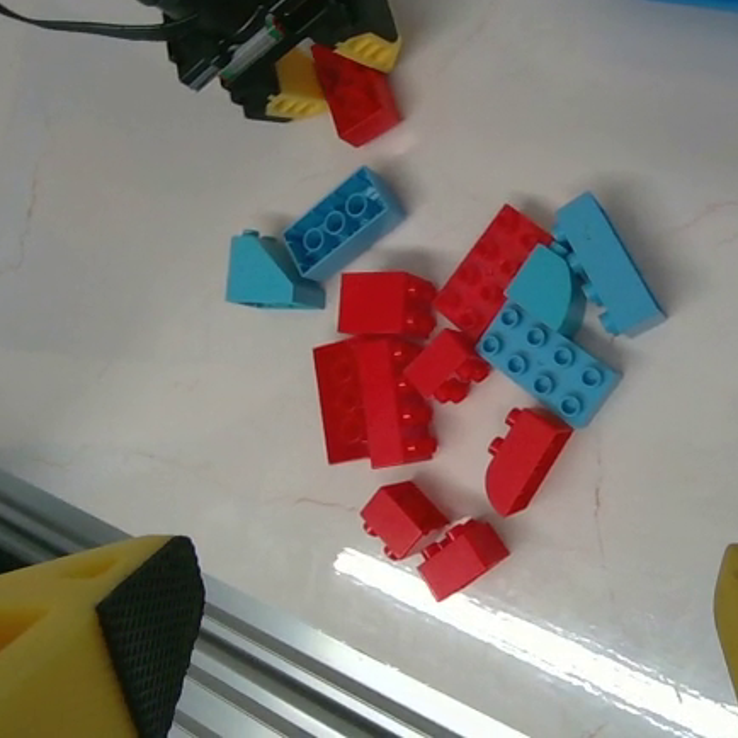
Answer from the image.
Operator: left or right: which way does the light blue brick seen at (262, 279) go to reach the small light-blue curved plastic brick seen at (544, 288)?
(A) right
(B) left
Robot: (A) right
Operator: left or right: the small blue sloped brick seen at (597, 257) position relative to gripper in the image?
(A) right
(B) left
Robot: (A) right
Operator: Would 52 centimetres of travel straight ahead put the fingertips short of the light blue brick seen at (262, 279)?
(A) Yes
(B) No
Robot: (B) No
